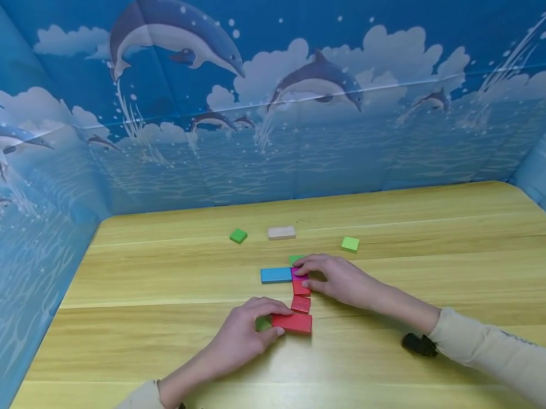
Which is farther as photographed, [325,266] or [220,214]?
[220,214]

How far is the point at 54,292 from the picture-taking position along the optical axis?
0.510m

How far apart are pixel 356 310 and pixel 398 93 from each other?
0.406m

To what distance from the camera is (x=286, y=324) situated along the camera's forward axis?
0.435m

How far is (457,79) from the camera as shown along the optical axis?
45.7 centimetres

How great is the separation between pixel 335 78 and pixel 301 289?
0.399m

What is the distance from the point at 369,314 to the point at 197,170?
442 millimetres

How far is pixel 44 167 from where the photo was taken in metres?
0.494

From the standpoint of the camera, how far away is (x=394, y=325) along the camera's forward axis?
0.476 m

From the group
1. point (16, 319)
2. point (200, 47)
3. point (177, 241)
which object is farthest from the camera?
point (177, 241)

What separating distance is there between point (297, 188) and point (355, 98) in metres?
0.264

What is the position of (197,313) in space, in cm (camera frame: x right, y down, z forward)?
(-14.3, 23.0, 49.8)

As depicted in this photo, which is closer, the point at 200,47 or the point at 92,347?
the point at 200,47

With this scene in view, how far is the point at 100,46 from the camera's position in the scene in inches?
13.70

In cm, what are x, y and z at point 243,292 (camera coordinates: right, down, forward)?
(-5.7, 18.8, 51.8)

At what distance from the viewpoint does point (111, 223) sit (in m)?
0.677

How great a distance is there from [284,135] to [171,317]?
17.28 inches

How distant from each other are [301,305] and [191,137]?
0.394m

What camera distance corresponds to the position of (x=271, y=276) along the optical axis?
534mm

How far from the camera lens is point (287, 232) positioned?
61.1 centimetres

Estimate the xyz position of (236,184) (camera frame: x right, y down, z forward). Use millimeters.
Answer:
(-83, -51, 615)

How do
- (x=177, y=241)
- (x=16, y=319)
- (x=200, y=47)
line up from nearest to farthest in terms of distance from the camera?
1. (x=200, y=47)
2. (x=16, y=319)
3. (x=177, y=241)

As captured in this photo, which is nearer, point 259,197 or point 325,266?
point 325,266
